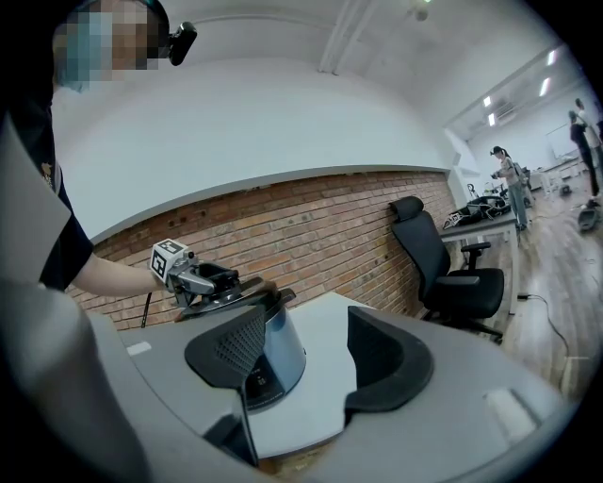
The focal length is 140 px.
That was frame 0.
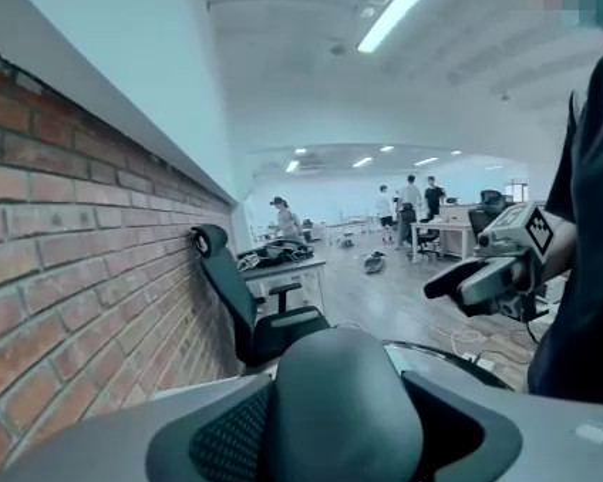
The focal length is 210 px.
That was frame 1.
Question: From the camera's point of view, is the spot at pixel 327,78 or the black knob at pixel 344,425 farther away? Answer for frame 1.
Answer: the spot at pixel 327,78

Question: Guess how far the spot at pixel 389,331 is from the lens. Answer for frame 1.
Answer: 189.3 cm

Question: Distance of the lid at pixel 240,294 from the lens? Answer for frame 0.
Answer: 27.3 cm

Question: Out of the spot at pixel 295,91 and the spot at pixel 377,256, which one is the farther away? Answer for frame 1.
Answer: the spot at pixel 377,256

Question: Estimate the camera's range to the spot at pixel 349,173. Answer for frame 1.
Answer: 533.3 cm

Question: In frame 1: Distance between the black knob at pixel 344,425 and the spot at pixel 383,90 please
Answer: 381.4 cm

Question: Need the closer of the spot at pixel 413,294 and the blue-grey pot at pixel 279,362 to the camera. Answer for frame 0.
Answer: the blue-grey pot at pixel 279,362

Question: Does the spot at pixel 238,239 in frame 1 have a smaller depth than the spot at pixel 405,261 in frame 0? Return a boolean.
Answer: false

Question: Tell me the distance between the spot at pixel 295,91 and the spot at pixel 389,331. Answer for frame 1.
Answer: 325.8 cm

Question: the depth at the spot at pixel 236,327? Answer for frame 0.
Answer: 7.4 cm

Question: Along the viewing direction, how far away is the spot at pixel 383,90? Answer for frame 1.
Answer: 280.3 cm

